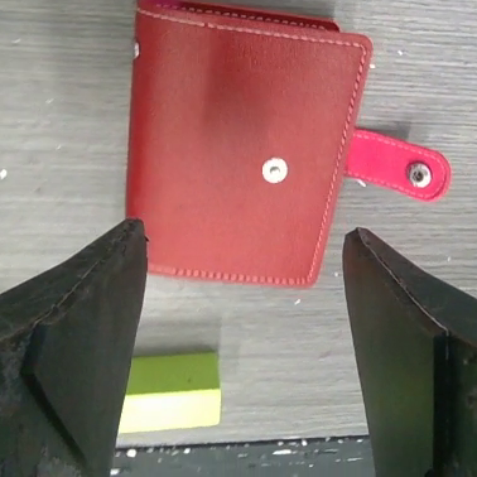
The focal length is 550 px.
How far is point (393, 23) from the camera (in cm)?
20.5
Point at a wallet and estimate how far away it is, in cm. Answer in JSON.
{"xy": [250, 76], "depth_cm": 18.6}
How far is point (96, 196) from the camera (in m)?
0.223
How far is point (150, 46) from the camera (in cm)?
17.9
